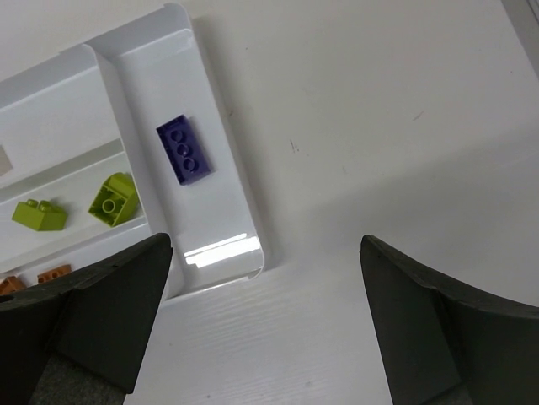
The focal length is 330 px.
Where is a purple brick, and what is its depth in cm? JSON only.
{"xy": [177, 134], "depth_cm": 33.2}
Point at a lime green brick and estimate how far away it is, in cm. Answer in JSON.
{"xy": [44, 215], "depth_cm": 31.7}
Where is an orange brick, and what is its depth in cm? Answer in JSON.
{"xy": [12, 284], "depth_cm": 34.2}
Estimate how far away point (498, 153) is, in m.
0.302
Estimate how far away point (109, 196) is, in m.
0.329
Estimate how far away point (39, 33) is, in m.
0.368
